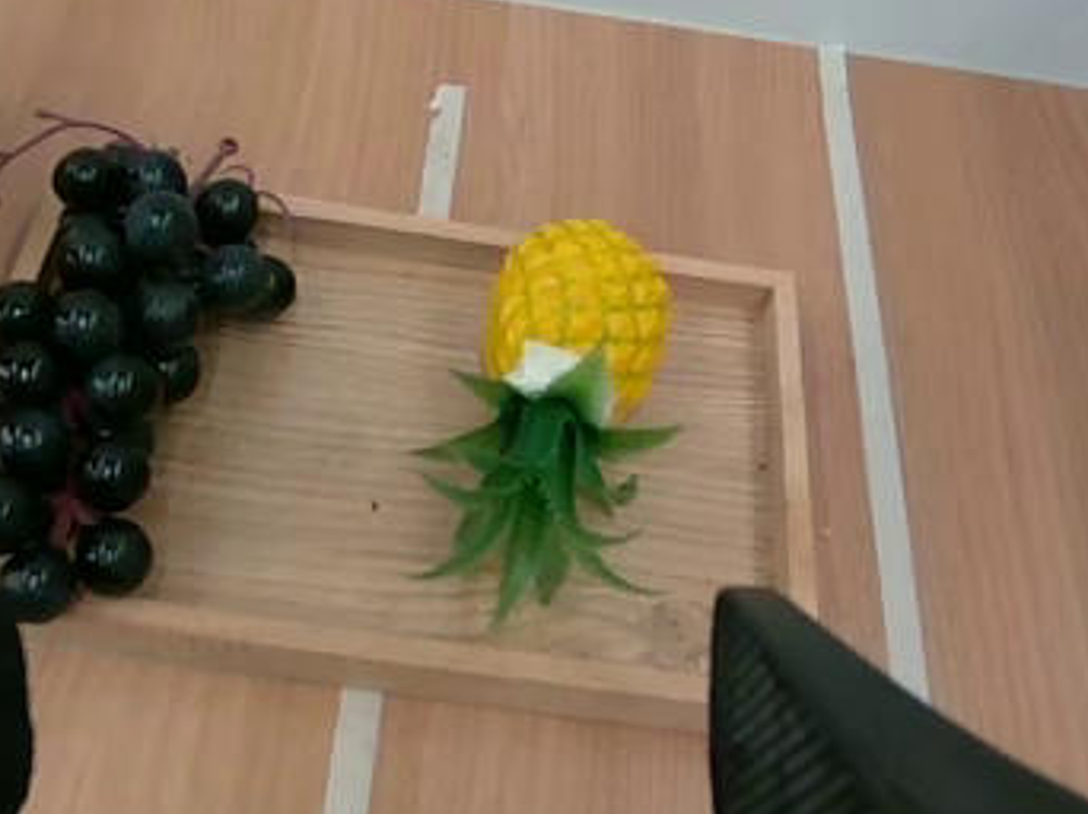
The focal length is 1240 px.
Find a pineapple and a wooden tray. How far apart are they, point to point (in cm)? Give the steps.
Pineapple: pixel (580, 303), depth ~ 36.2 cm
Wooden tray: pixel (291, 516), depth ~ 37.3 cm
Offset in the image plane ~ 10.8 cm
Depth offset = 37.3 - 36.2 = 1.1 cm
Total distance = sqrt(offset in the image plane**2 + depth offset**2) = sqrt(10.8**2 + 1.1**2) = 10.9 cm
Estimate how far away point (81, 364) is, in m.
0.342
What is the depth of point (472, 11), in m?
0.532
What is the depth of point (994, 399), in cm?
44.2
